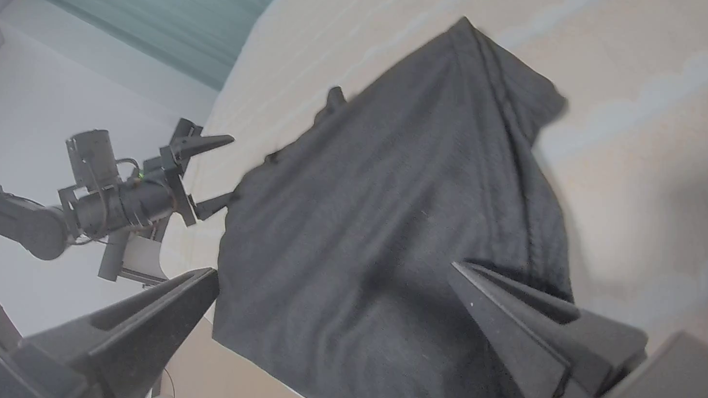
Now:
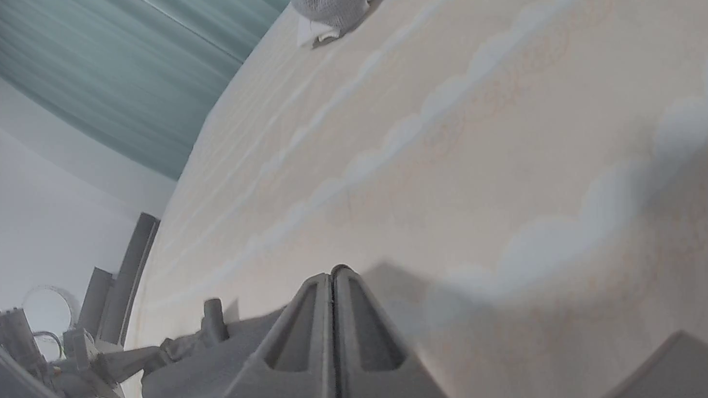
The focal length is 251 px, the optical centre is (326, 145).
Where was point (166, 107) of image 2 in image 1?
[211, 15]
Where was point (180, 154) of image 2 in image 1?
[222, 63]
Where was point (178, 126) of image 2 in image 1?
[223, 35]
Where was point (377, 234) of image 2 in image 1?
[492, 7]
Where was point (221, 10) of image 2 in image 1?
out of view
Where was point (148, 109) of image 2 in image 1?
[194, 17]
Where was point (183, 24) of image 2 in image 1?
out of view
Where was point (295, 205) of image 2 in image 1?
[417, 16]
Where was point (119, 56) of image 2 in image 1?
out of view
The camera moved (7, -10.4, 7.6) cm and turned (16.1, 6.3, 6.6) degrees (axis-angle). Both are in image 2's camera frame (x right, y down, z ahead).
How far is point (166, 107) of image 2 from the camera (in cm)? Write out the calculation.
In image 1: (211, 15)
Lens distortion: too large to triangulate
Estimated depth ~ 174.5 cm
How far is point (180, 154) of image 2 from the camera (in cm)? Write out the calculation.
In image 1: (222, 63)
Lens distortion: too large to triangulate
Estimated depth ~ 211.3 cm
